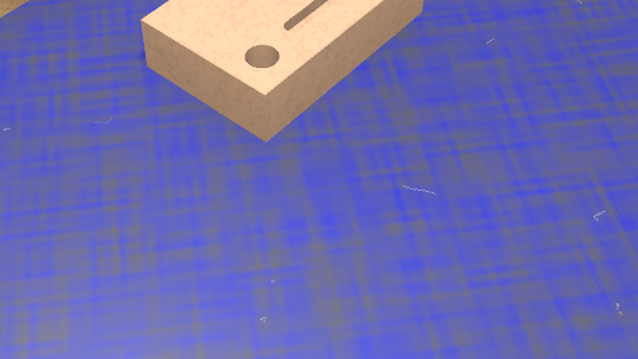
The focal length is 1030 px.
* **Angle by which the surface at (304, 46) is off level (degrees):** 0
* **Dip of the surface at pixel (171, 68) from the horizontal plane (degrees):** 90
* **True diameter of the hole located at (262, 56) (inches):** 0.6
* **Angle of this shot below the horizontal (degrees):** 49
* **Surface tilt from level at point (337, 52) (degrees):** 90
